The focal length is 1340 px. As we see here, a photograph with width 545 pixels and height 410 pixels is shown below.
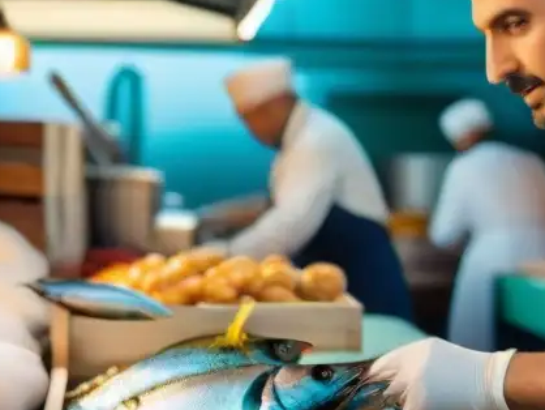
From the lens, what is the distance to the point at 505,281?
8856 mm

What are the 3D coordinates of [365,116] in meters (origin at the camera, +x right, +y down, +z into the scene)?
(0.76, -0.71, 10.95)

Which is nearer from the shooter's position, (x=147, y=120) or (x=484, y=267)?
(x=484, y=267)

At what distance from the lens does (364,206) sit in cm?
689

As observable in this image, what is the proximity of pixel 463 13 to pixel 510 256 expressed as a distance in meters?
2.11

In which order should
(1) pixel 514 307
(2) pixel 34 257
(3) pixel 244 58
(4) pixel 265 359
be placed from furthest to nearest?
(3) pixel 244 58 → (1) pixel 514 307 → (2) pixel 34 257 → (4) pixel 265 359

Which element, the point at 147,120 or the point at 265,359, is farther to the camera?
the point at 147,120

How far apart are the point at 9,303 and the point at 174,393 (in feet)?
7.40

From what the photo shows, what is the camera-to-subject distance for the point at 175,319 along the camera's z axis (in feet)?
12.1

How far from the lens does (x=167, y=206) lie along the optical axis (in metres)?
10.3

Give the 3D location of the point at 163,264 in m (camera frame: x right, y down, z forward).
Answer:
(-0.39, 0.21, 4.82)

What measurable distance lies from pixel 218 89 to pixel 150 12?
0.83 meters

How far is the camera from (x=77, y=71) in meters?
11.1

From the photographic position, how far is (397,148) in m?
10.9

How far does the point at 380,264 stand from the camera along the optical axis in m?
6.86

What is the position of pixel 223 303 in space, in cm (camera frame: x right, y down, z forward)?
(-15, 30, 411)

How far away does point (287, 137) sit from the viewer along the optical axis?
689 cm

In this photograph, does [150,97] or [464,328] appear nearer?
[464,328]

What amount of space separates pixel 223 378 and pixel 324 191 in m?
4.64

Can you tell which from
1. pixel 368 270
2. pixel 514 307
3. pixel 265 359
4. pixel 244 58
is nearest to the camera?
pixel 265 359

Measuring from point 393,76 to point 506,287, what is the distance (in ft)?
8.53

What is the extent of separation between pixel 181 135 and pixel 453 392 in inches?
352

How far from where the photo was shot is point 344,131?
6.91m
